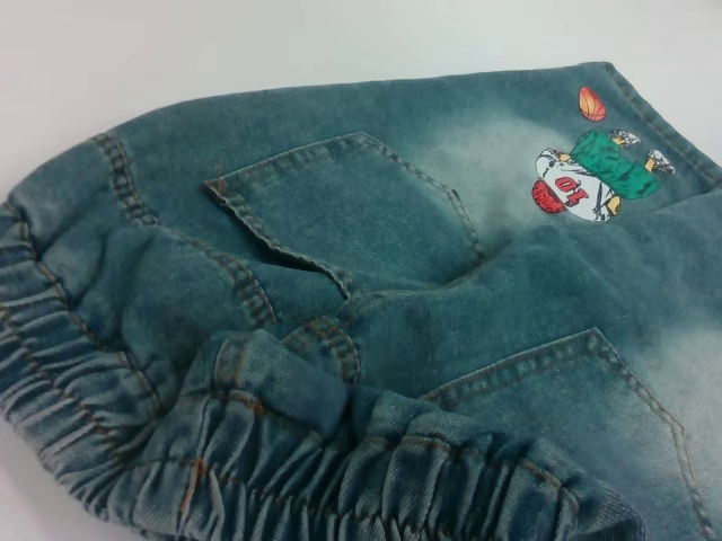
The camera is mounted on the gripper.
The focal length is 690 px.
From where the picture was taken, the waistband at <283, 473> is about 225 mm away.
Of the point at <34, 105> and the point at <500, 161>, the more remote from the camera is the point at <500, 161>.
The nearer to the camera, of the point at <644, 53> and the point at <109, 486>, is the point at <109, 486>.
The actual distance between the point at <34, 105> and the waistband at <283, 473> is close to 210 mm.
In terms of distance to the camera, between the point at <544, 255> and the point at <589, 212> the larger belongs to the point at <589, 212>.
The point at <124, 26> appears at a camera distance of 379 mm.
The straight-line distance between the point at <109, 486> and the point at <644, 53> is 584 mm.
As the crow flies, the point at <124, 26> to the point at <500, 161> is 229 mm.
